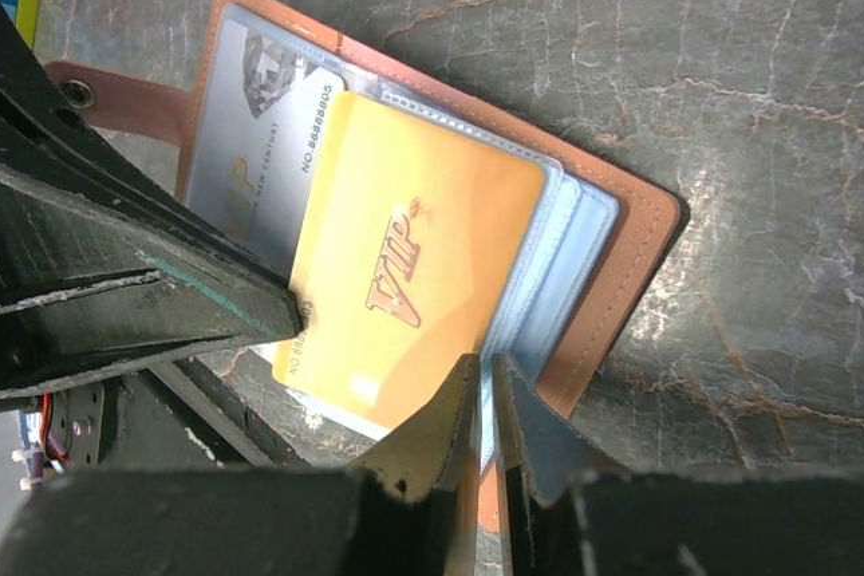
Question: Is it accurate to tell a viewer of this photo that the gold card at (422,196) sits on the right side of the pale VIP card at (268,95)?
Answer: Yes

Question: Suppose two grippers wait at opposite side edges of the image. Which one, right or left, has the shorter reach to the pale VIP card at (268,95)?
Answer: Left

